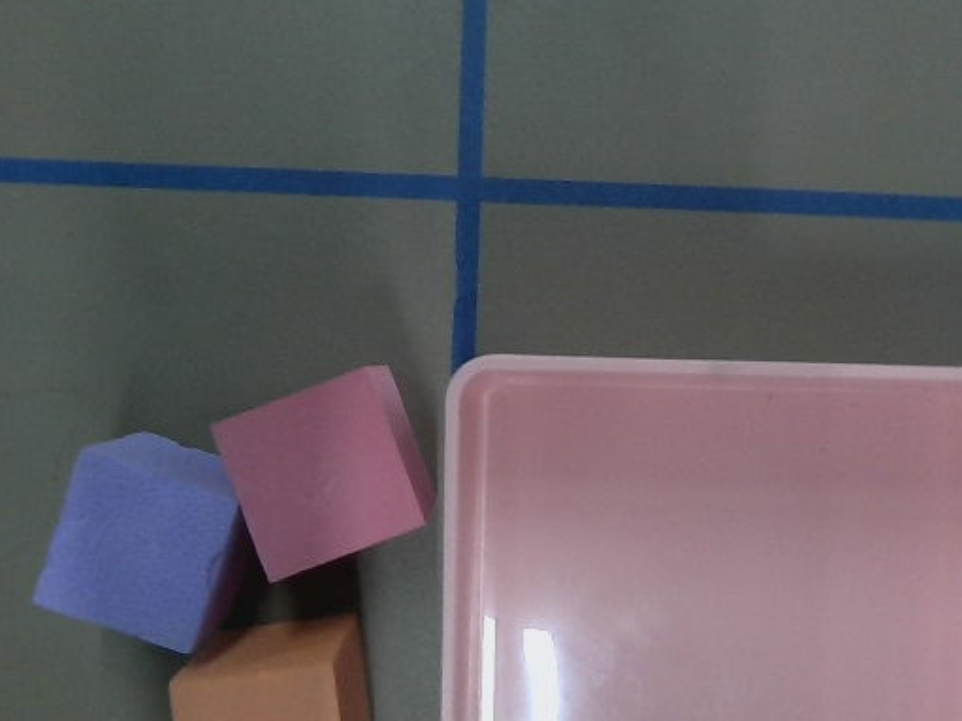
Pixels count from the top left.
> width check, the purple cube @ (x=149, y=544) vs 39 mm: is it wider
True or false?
true
